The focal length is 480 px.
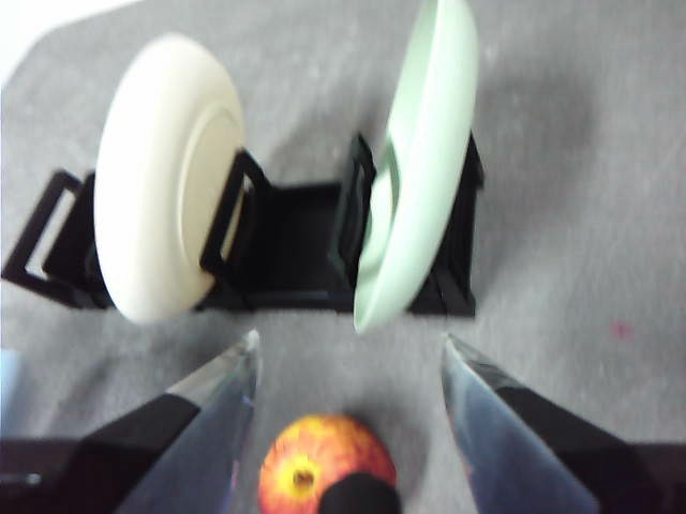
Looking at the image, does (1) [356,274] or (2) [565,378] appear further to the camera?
(1) [356,274]

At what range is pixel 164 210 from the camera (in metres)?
0.273

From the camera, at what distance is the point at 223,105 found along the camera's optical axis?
33.3 cm

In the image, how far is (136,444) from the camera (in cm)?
7.5

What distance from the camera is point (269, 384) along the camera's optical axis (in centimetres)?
35.8

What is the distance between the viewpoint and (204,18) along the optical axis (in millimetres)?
659

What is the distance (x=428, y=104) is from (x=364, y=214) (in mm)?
175

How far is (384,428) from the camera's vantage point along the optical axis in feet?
1.019

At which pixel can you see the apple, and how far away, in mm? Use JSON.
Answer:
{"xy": [322, 466], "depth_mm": 250}

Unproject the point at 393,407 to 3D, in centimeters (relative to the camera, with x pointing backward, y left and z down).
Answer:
(-31.4, -2.8, 9.9)

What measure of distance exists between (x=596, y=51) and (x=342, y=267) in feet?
0.871

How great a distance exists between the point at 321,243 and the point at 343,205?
0.267ft

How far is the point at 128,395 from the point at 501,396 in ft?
1.264

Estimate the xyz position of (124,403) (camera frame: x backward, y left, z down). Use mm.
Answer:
(-401, 187, 122)

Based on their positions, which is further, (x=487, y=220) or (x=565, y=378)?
(x=487, y=220)

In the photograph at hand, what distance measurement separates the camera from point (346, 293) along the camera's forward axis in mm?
342

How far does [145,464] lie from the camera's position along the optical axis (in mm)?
71

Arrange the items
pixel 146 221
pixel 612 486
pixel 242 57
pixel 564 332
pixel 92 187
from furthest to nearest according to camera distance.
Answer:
pixel 242 57 → pixel 92 187 → pixel 564 332 → pixel 146 221 → pixel 612 486
